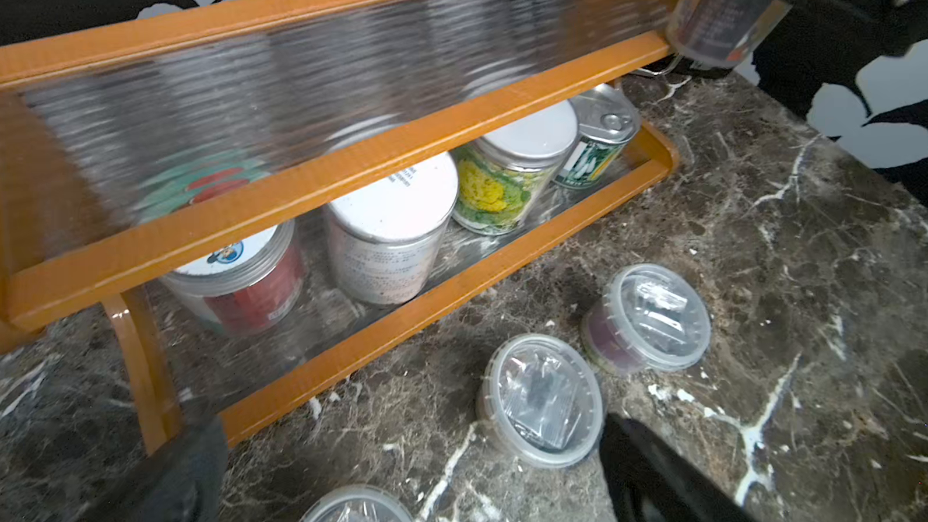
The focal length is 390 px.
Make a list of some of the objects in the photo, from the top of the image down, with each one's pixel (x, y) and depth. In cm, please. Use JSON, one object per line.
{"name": "silver tin can", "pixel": [608, 121], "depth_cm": 34.6}
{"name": "white lidded can", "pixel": [384, 236], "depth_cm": 21.7}

